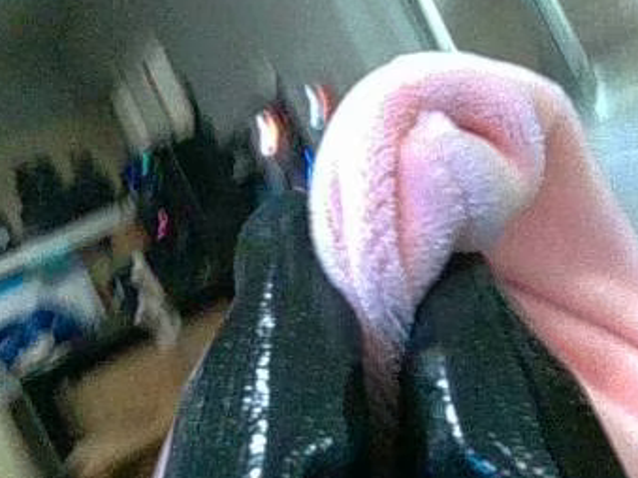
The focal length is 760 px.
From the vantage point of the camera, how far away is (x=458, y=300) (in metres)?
0.070

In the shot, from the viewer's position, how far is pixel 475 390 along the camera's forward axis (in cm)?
6.4

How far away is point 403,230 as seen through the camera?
0.074 m

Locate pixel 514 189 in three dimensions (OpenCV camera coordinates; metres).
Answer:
(0.021, -0.005, 0.081)

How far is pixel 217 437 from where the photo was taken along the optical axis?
2.41 inches

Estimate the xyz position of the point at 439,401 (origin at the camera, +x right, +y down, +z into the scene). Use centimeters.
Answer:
(1.0, 1.3, 6.5)

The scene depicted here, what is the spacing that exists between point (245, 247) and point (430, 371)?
2.2cm

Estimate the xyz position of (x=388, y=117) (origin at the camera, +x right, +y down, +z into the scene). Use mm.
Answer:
(7, -12, 77)

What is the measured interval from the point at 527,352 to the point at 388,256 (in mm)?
15

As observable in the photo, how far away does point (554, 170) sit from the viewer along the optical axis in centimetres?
10.7

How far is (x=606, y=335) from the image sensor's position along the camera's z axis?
0.351 ft

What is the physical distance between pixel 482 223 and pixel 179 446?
36mm

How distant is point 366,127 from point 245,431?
0.032 meters

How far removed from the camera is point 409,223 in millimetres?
74

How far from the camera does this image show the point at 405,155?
7.7 centimetres

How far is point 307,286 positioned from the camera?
69 mm
